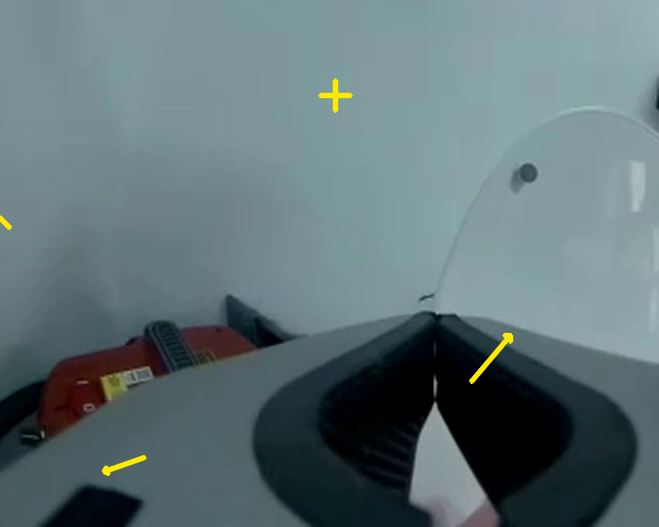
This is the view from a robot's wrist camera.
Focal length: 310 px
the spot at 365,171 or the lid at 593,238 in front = the lid at 593,238
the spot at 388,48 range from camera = 45 cm
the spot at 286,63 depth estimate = 48 cm
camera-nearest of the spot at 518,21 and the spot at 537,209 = the spot at 537,209
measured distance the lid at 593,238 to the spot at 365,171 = 38 cm
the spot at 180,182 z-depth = 57 cm
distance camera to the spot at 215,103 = 52 cm
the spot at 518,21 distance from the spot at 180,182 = 71 cm
